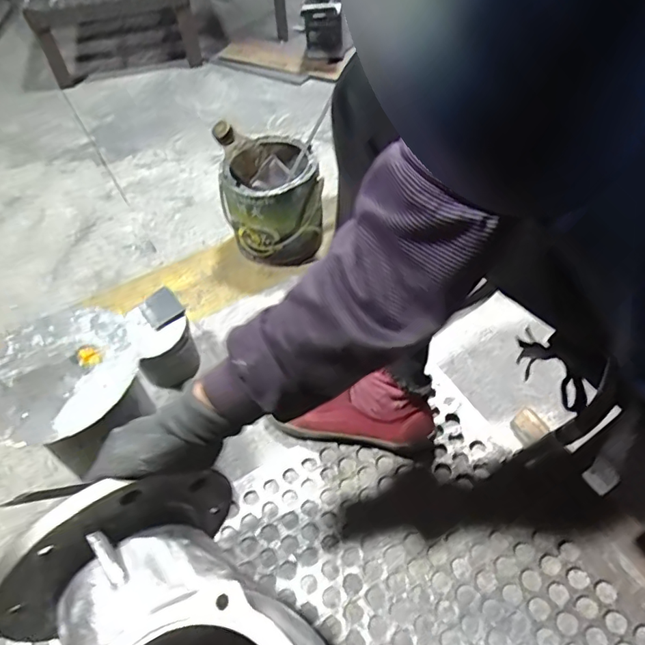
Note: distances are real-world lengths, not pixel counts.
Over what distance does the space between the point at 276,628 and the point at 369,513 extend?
0.273 m

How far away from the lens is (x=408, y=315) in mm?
320

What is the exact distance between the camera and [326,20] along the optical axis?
1154 mm

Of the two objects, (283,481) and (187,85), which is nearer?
(283,481)

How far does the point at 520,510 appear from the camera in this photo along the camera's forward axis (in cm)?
57.1

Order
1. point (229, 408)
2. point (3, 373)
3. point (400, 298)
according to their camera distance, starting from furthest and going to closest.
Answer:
point (3, 373) → point (229, 408) → point (400, 298)

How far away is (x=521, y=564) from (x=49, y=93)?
55.35 inches

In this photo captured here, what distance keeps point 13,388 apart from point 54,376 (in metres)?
0.038

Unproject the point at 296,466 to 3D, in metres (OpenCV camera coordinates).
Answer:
(-0.033, 0.181, 0.626)

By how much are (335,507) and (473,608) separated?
17.7 centimetres

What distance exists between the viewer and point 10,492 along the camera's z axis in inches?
24.80

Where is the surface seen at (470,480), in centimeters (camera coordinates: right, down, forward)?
(17.8, 19.0, 60.0)

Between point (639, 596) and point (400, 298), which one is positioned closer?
point (400, 298)

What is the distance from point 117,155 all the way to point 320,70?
550mm

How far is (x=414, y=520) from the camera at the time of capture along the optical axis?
0.576 metres

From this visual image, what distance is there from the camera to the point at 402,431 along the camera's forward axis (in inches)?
23.17

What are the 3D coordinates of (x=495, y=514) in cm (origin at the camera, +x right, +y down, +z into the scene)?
(19.8, 22.0, 57.2)

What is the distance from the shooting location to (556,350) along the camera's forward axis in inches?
19.88

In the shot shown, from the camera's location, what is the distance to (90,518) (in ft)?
1.283

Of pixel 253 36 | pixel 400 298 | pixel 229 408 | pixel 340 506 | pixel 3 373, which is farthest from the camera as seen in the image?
pixel 253 36

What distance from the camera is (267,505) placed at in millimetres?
599

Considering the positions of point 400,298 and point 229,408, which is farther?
point 229,408

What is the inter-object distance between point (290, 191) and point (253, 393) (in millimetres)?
467
